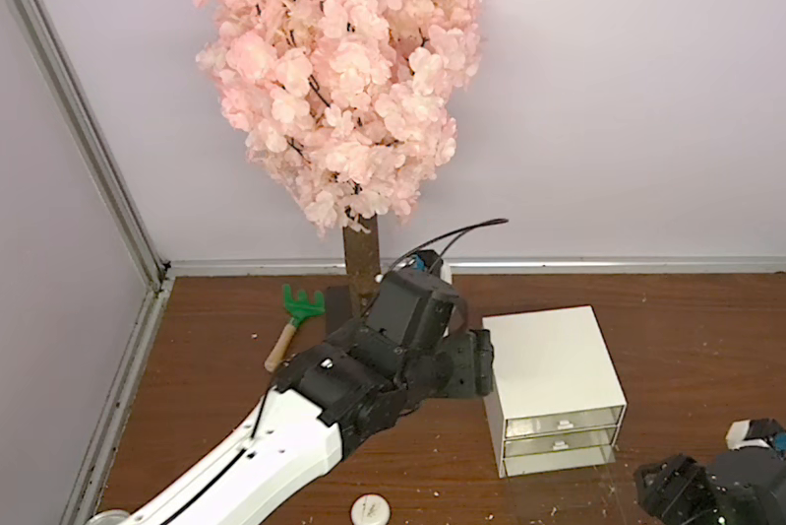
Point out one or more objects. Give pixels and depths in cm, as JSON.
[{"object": "clear bottom drawer", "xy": [559, 519], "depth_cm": 93.9}, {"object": "pink blossom artificial tree", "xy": [341, 39], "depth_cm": 66.6}]
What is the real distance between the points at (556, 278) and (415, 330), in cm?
69.7
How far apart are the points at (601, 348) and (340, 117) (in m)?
0.446
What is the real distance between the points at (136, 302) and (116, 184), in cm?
23.7
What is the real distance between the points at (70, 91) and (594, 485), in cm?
89.8
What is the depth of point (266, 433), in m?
0.512
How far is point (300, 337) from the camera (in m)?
1.149
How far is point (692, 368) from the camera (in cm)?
110.7
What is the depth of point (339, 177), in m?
0.745
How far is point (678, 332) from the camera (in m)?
1.152
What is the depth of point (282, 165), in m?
0.877
